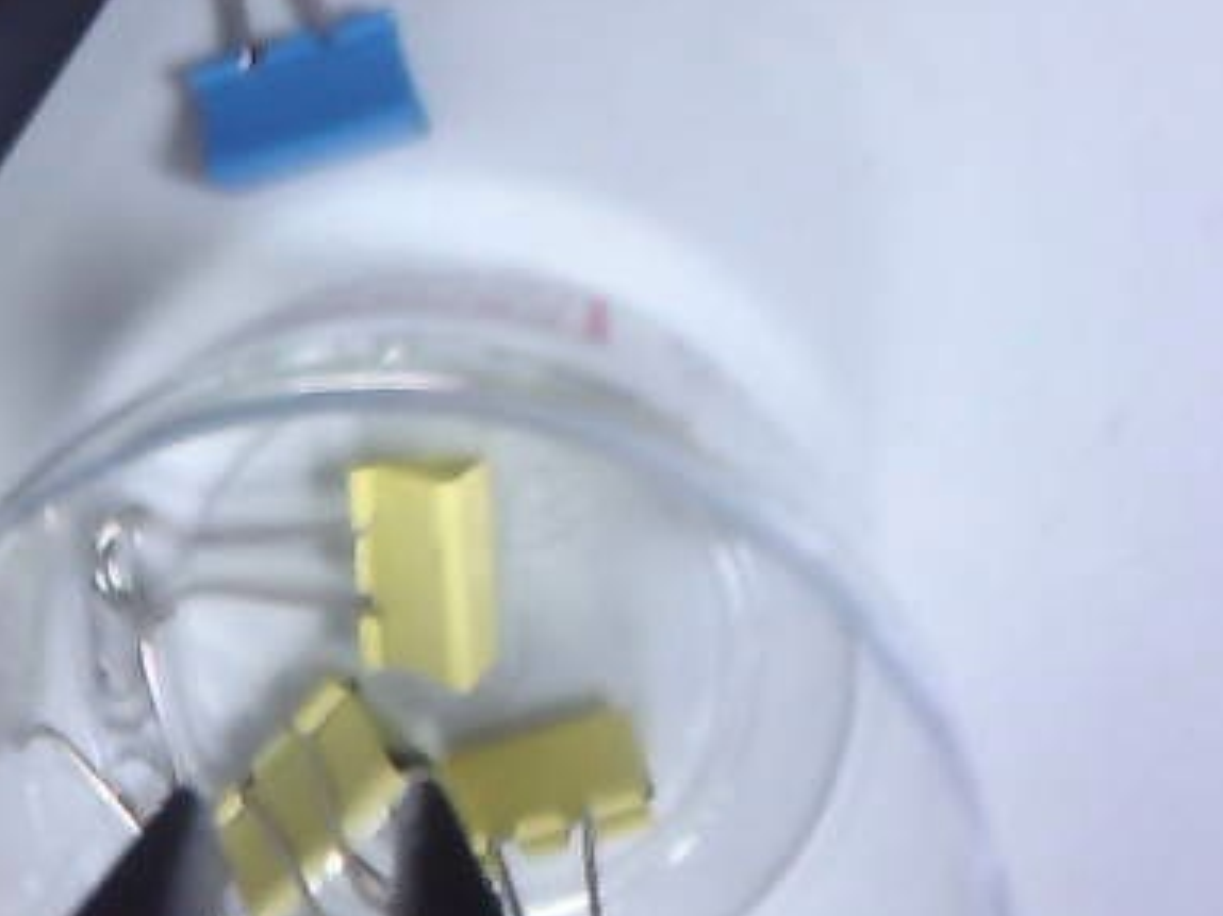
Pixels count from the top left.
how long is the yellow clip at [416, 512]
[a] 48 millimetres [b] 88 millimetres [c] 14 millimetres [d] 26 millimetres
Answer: d
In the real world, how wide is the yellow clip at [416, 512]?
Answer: 16 millimetres
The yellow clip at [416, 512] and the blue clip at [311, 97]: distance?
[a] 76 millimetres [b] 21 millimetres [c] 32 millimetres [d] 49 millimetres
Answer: d
